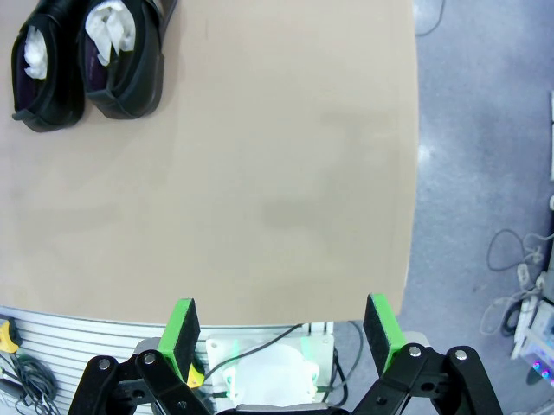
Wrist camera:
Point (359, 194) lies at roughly 372mm from the camera.
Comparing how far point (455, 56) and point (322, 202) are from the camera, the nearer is point (322, 202).
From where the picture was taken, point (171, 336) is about 103mm away.
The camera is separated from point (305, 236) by 381mm.
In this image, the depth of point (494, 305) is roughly 1464mm.
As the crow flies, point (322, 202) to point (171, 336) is 290mm.
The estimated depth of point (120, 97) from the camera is 251mm.
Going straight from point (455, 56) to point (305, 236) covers 1350mm.
